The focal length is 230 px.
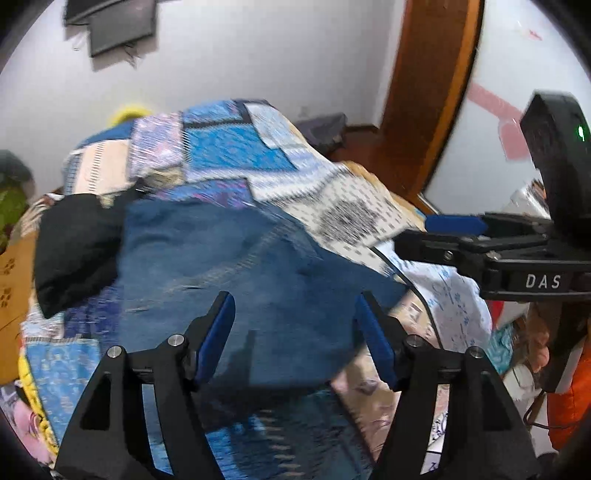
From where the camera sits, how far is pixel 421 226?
1.178 feet

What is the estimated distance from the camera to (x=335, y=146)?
1.559 metres

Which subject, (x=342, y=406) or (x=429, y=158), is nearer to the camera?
(x=342, y=406)

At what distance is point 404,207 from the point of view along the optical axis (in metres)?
0.419

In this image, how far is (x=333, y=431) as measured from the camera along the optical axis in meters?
0.130

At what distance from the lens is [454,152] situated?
2.993ft

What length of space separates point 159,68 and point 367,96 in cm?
176.9

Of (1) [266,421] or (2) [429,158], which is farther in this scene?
(2) [429,158]

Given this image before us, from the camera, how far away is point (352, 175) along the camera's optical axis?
17.31 inches

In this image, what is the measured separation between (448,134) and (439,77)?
2.785ft

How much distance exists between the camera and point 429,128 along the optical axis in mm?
1499

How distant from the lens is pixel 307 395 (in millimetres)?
158

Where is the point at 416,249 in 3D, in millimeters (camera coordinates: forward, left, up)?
(117, -70, -6)

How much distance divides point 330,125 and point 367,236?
143.5cm

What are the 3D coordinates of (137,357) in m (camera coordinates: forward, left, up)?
(0.061, 0.060, -0.045)

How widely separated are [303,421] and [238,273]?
0.484 feet

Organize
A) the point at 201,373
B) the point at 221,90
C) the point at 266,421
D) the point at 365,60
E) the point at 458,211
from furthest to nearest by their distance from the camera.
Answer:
the point at 365,60 > the point at 221,90 > the point at 458,211 > the point at 266,421 > the point at 201,373
